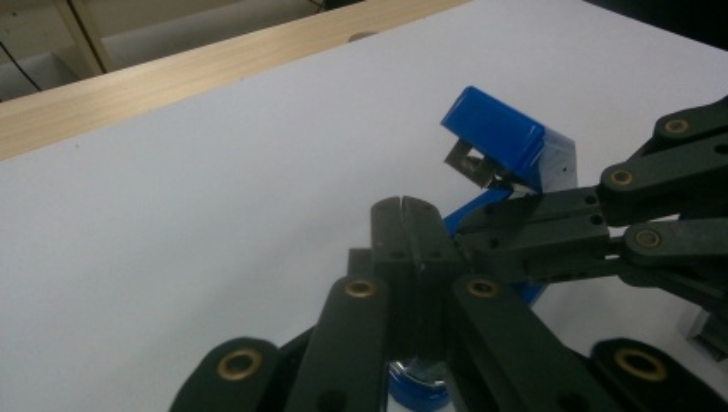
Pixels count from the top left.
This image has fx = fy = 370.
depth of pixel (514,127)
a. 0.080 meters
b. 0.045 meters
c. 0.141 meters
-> a
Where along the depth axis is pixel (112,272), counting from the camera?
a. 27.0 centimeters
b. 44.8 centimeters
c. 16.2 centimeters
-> c
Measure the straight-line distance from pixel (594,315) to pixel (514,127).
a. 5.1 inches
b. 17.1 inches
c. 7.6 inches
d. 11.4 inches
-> a
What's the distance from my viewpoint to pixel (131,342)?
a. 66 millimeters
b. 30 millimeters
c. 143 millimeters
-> c
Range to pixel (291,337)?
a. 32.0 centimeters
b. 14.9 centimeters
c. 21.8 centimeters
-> b
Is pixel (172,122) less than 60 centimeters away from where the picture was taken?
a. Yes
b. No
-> a
